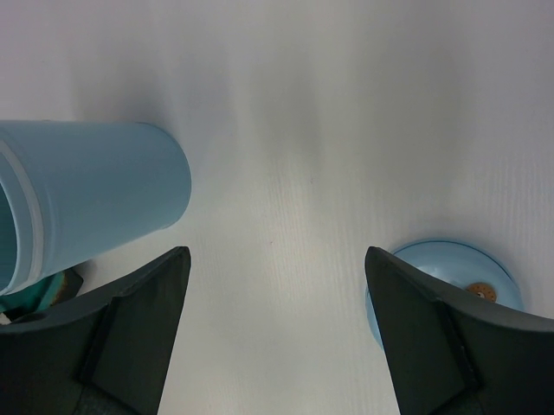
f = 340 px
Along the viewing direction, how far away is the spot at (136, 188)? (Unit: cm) 25.0 cm
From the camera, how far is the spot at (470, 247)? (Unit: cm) 24.2 cm
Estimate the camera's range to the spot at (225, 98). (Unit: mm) 283 mm
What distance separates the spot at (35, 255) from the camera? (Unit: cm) 18.6 cm
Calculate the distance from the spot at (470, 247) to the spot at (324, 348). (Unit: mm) 151 mm
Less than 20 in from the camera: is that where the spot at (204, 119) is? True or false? true
